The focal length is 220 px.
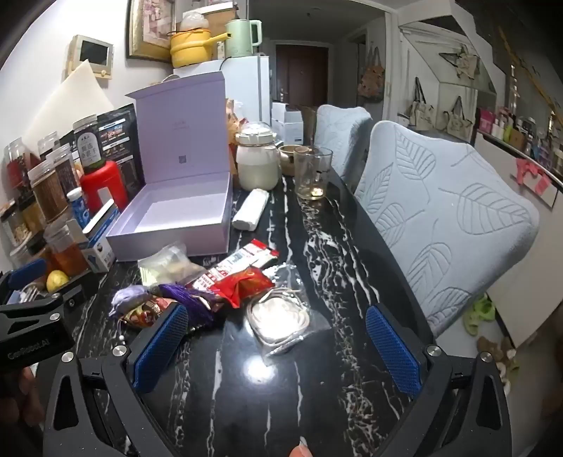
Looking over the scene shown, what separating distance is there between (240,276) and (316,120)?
39.60 inches

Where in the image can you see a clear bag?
(169, 262)

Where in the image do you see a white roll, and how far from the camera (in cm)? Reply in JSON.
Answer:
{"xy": [251, 209], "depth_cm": 41.5}

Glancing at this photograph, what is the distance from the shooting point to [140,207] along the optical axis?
0.424 m

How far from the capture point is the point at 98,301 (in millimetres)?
251

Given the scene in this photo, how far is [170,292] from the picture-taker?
0.222 m

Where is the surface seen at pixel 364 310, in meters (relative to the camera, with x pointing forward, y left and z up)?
(0.255, -0.113, -0.092)

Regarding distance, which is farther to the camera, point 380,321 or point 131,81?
point 131,81

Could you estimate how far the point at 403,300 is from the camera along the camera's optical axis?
0.262 metres

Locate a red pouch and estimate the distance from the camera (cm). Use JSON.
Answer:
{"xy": [246, 283], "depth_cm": 25.3}

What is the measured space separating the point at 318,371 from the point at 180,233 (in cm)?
27.0

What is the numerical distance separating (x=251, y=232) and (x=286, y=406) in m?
0.291

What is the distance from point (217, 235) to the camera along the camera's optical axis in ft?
1.062

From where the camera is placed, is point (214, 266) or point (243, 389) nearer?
point (243, 389)

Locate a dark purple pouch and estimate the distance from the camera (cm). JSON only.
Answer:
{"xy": [187, 297], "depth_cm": 22.5}

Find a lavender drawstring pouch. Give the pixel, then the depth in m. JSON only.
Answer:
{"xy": [128, 295], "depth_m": 0.202}

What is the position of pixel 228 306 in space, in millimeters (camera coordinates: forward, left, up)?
(266, 63, -85)

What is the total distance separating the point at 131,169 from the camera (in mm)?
435

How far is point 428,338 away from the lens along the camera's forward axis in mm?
209

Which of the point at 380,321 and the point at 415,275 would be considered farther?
the point at 415,275

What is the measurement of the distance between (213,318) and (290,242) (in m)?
0.186

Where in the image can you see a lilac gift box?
[176, 225]

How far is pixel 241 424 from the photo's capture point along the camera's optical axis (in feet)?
0.490
